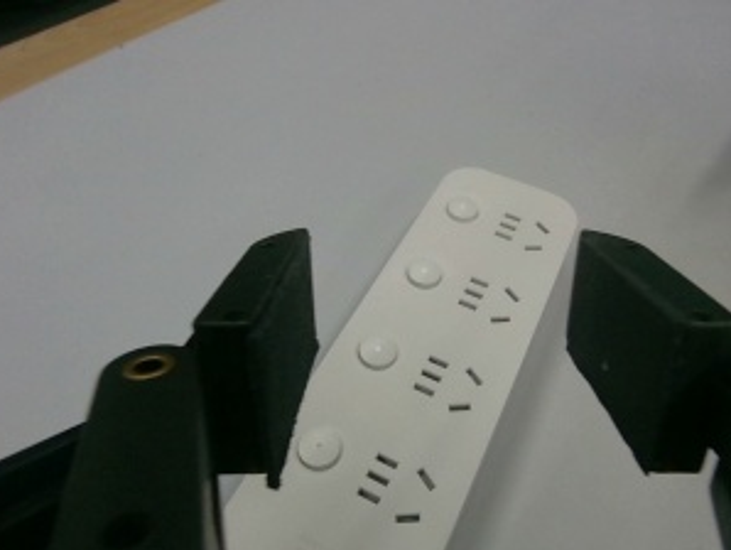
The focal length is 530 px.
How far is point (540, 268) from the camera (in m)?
0.23
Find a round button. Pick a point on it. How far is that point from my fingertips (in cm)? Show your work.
Where the fingertips would meet: at (455, 304), depth: about 11.2 cm
Round button: at (322, 440), depth: about 17.9 cm
Ahead = object depth - fingertip depth = 17.9 - 11.2 = 6.7 cm
Right of the fingertips: about -3.8 cm
Down from the fingertips: about 4.7 cm
Straight-line distance = sqrt(ahead^2 + right^2 + down^2) = sqrt(6.7^2 + (-3.8)^2 + 4.7^2) = 9.0 cm
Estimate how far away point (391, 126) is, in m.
0.33
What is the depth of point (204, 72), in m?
0.36
